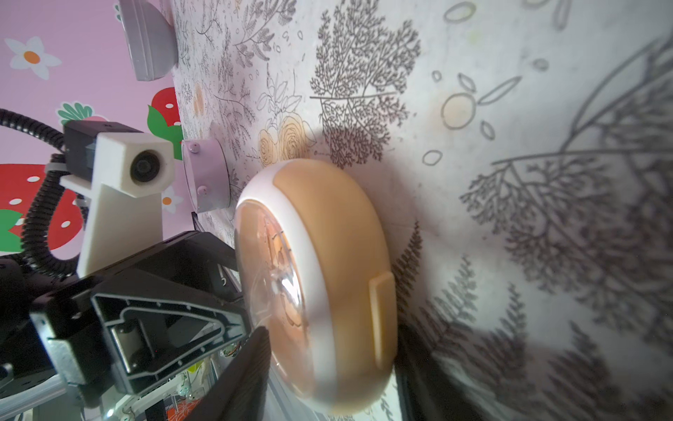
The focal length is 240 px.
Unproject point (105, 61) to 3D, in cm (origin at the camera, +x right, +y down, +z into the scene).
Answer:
(-45.7, -27.2, 47.3)

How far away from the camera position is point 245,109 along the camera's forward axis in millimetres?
194

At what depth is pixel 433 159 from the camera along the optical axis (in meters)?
0.074

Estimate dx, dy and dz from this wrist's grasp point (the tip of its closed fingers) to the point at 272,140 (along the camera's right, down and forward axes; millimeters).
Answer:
(-42, -93, 68)

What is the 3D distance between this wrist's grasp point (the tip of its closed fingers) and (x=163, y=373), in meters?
0.137

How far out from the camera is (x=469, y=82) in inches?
2.45

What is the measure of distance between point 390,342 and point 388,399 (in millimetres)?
51

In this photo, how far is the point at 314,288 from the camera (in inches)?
2.98

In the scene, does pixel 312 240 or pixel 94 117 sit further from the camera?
pixel 94 117

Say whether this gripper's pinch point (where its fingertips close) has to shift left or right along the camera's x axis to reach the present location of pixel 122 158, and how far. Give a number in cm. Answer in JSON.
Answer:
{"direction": "left", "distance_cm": 11.8}

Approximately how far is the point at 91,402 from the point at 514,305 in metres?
0.243

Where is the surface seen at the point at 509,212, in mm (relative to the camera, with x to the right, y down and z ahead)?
(45, 2, 60)

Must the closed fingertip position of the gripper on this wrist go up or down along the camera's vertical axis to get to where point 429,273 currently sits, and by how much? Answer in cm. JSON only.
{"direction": "up", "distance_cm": 2.9}

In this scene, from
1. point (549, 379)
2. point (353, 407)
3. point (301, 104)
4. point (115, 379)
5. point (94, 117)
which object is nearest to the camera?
point (549, 379)

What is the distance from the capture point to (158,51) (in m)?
0.366

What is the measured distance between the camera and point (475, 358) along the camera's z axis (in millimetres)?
75

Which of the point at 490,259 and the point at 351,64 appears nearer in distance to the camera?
the point at 490,259

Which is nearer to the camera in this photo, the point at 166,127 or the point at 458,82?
the point at 458,82

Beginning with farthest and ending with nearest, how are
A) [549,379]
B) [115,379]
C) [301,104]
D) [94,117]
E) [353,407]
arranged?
[94,117], [115,379], [301,104], [353,407], [549,379]

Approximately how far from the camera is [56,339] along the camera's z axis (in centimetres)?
12.9

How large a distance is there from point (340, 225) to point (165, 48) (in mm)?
463

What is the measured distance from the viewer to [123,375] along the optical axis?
0.492ft

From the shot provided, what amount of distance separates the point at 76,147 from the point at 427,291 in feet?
0.692

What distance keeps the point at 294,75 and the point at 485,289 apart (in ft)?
0.408

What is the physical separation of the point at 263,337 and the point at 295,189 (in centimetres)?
5.3

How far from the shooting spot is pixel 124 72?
1.621 ft

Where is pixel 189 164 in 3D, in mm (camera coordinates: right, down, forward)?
(-163, -44, 268)
